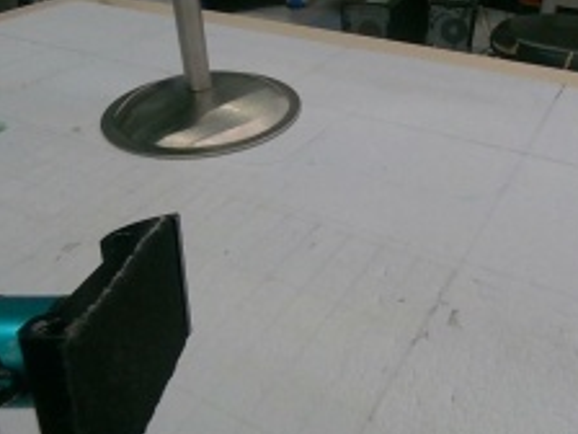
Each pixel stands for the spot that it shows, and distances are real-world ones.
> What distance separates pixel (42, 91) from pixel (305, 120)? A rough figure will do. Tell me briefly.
It's about 230 millimetres.
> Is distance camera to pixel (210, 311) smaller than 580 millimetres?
Yes.
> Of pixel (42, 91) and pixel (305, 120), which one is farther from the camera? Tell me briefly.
Pixel (42, 91).
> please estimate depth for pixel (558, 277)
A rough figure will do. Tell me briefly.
261 millimetres or so.
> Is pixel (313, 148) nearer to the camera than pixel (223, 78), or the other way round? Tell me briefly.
Going with pixel (313, 148).
